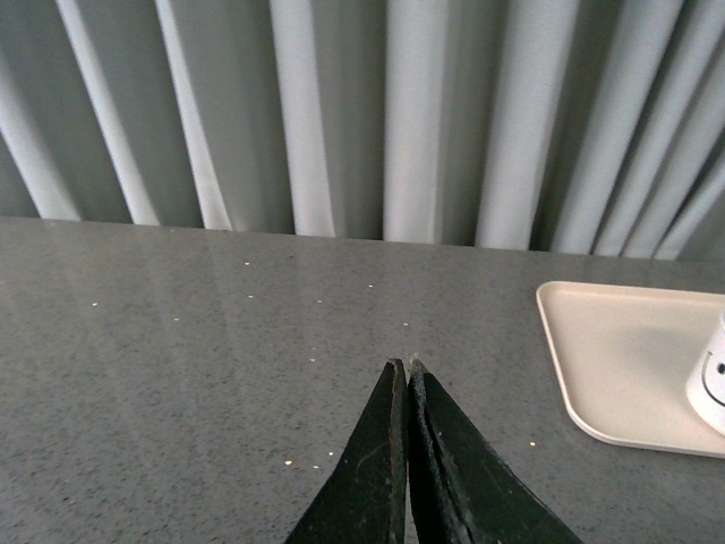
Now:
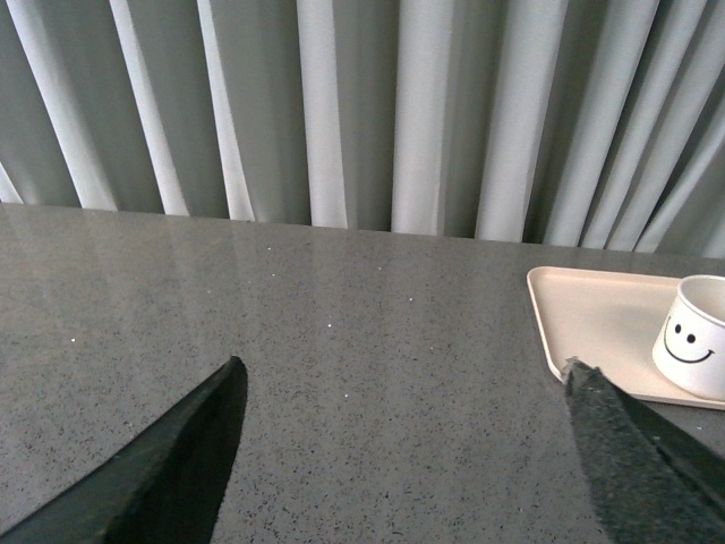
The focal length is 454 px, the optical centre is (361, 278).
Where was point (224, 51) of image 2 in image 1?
[186, 41]
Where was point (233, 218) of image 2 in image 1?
[208, 227]
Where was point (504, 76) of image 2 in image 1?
[509, 65]
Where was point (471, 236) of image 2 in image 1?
[472, 243]
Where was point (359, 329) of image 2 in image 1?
[347, 364]
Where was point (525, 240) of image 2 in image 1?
[531, 248]
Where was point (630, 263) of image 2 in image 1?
[649, 273]
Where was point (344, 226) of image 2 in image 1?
[331, 234]
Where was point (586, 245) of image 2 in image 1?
[599, 252]
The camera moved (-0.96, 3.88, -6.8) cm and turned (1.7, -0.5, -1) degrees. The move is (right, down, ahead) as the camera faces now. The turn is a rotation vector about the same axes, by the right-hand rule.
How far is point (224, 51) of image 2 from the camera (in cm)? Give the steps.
Same point in image 1: (186, 41)
Lens distortion: small
Without the rotation = (186, 41) rotated by (-1.7, 0.5, 1) degrees = (197, 56)
Parallax in x = 197 - 224 = -27 px
Pixels from centre = 197 - 361 = -164 px
Depth = (focal length · move right - pixels from centre · move ahead) / parallax = (454 · (-0.96) - (-164) · (-6.8)) / (-27) = (-435.84 - 1115.2) / (-27) = -1551.04 / (-27) = 57.4 cm
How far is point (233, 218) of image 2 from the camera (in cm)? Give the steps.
Same point in image 1: (208, 227)
Lens distortion: small
Without the rotation = (208, 227) rotated by (-1.7, 0.5, 1) degrees = (214, 238)
Parallax in y = 238 - 218 = 20 px
Pixels from centre = 238 - 278 = -40 px
Depth = (focal length · move down - pixels from centre · move ahead) / parallax = (454 · 3.88 - (-40) · (-6.8)) / 20 = (1761.52 - 272) / 20 = 1489.52 / 20 = 74.5 cm
